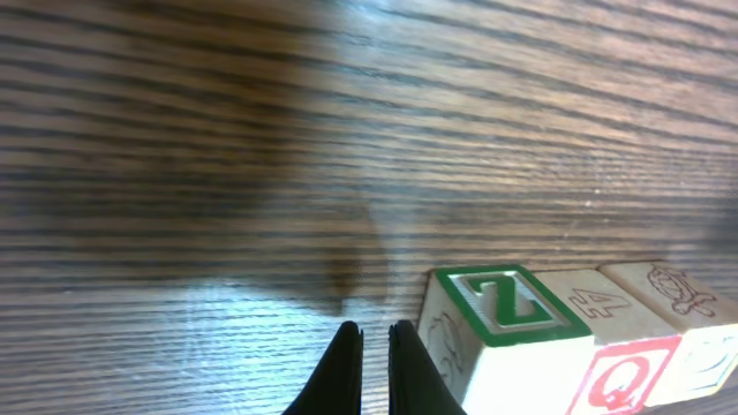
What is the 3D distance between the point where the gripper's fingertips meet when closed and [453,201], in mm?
42

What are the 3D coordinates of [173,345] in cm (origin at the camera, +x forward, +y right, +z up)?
(9.5, -5.0, -3.5)

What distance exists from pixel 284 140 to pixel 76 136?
0.04 meters

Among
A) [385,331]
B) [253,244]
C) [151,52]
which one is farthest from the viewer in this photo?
[385,331]

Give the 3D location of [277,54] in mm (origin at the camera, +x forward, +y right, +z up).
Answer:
(72, -18, 30)

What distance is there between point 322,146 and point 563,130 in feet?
0.20

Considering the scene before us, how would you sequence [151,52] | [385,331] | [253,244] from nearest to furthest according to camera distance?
[151,52] → [253,244] → [385,331]

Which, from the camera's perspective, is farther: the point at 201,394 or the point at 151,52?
the point at 201,394

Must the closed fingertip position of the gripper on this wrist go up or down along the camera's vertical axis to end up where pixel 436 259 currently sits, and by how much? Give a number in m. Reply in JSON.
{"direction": "up", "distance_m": 0.019}

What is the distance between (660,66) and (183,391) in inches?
6.01

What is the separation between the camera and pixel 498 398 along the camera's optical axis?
0.288 feet

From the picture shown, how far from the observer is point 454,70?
8.2 centimetres

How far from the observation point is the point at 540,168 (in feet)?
0.33

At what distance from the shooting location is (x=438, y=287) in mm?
100

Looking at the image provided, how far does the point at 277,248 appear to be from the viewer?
0.09 m

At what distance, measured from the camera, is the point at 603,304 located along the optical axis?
0.340 ft

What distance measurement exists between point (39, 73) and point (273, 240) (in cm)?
5.2

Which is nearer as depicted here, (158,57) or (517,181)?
(158,57)

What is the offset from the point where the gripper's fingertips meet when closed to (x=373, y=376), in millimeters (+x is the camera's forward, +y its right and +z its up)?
(24, 2, -20)

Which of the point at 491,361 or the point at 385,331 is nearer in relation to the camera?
the point at 491,361

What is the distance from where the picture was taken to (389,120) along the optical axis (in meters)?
0.08

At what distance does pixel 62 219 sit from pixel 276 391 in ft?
0.24

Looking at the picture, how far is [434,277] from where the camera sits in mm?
103

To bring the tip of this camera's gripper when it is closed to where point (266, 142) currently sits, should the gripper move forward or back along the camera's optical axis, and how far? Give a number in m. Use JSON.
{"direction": "back", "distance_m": 0.017}

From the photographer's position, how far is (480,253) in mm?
107

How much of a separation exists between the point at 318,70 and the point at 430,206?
0.04m

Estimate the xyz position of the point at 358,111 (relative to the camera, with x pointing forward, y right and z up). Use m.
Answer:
(0.080, -0.003, 0.021)
